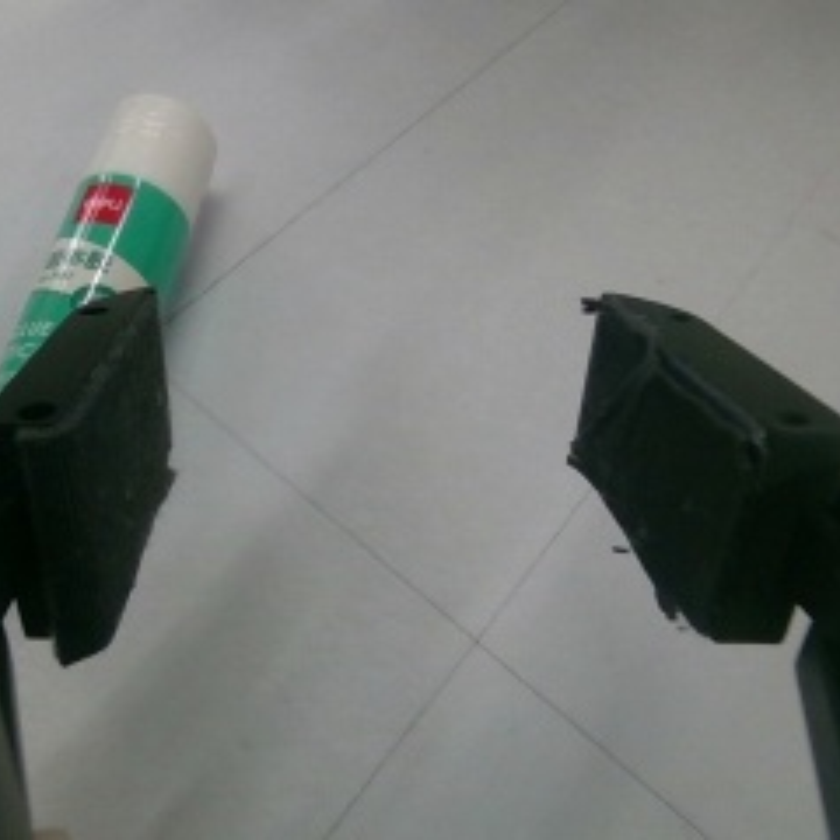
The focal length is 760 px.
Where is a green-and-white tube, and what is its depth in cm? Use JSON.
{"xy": [141, 187], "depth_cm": 15.4}
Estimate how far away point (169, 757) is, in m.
0.127
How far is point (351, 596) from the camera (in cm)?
14.2
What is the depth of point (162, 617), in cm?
13.8
